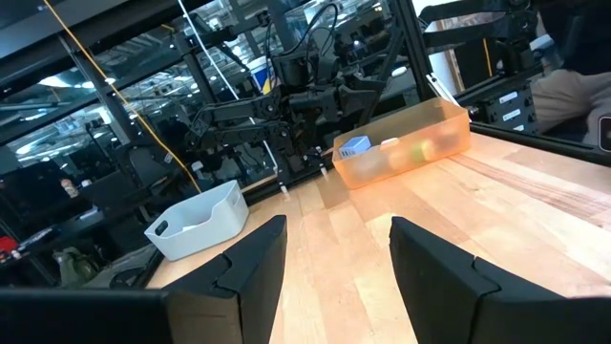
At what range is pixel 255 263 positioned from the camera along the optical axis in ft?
0.227

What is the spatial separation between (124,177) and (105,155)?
4.637 feet

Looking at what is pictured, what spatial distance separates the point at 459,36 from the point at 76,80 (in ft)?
11.859

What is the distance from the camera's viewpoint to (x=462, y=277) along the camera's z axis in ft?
0.213

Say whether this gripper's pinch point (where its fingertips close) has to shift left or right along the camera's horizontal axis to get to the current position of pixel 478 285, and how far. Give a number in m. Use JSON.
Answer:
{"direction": "right", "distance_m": 0.024}

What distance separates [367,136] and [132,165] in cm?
253.1

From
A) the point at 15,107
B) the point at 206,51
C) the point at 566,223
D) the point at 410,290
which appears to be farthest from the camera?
the point at 15,107

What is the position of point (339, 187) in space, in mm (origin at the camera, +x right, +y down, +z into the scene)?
(64, 26, 640)

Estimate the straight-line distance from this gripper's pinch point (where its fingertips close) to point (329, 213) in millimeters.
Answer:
447

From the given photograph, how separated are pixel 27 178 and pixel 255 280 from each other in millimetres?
4209

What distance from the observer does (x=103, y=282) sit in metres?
3.128

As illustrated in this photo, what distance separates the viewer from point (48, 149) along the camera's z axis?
10.311 feet

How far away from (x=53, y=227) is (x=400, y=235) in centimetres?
302.7

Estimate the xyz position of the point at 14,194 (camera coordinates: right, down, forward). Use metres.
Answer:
(-2.989, 0.195, 3.114)

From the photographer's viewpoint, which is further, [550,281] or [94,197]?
[94,197]

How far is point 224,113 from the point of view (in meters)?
0.729

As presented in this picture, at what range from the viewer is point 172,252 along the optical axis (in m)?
0.644

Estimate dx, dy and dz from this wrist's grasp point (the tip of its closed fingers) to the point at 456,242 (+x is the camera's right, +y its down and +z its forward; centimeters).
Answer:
(16.1, 5.8, 24.5)

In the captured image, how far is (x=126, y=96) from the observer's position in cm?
312.6

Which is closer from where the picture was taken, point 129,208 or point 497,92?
point 497,92

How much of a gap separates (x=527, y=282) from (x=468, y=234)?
1.086 ft

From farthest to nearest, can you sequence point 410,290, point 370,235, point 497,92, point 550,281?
point 497,92 > point 370,235 > point 550,281 > point 410,290

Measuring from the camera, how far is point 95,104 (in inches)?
122.84

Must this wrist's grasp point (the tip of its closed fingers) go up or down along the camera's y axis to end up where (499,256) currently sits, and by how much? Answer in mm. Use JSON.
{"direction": "down", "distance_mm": 63}

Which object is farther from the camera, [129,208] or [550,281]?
[129,208]

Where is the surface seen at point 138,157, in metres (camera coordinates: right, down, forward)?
(-1.518, -0.162, 2.751)

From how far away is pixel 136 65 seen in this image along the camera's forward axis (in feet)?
10.108
